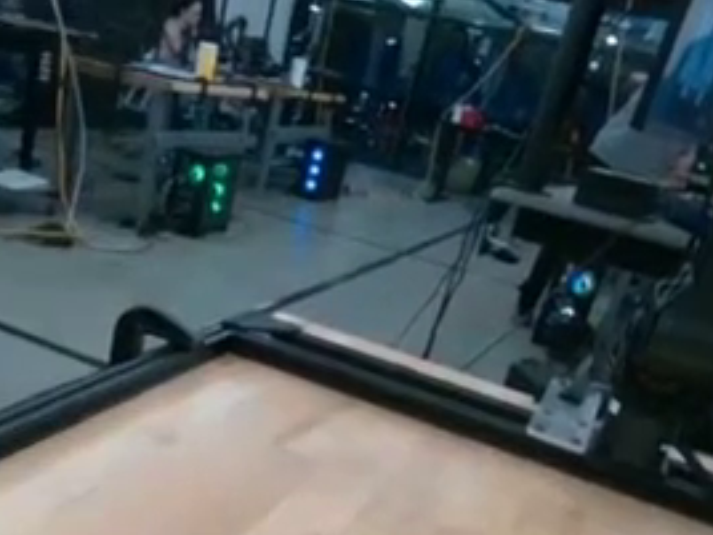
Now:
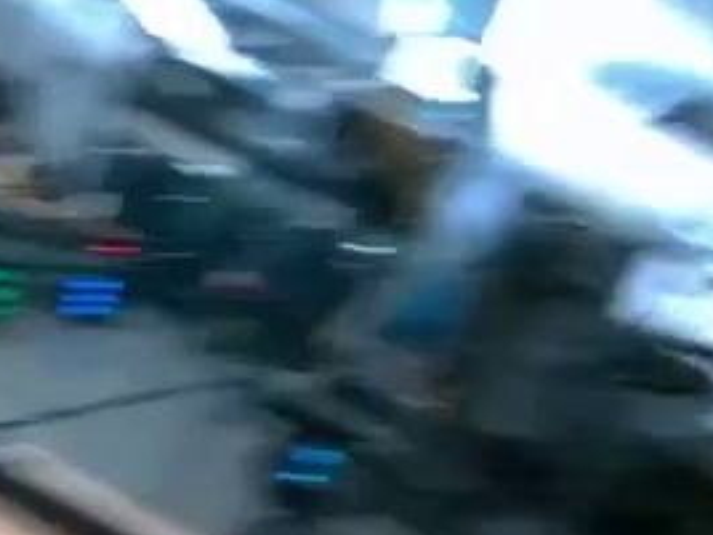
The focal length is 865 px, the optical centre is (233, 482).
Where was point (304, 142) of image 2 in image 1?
out of view
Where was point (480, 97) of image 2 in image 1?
out of view
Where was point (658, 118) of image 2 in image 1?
out of view
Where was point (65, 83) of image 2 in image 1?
out of view
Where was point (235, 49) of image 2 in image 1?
out of view
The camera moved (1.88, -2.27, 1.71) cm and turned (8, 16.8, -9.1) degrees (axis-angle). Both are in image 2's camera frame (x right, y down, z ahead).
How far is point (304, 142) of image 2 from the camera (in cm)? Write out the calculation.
Match in image 1: out of view, so can't triangulate
Depth ~ 411.5 cm
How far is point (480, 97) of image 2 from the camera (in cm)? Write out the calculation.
Match in image 1: out of view, so can't triangulate
Depth ~ 359.6 cm
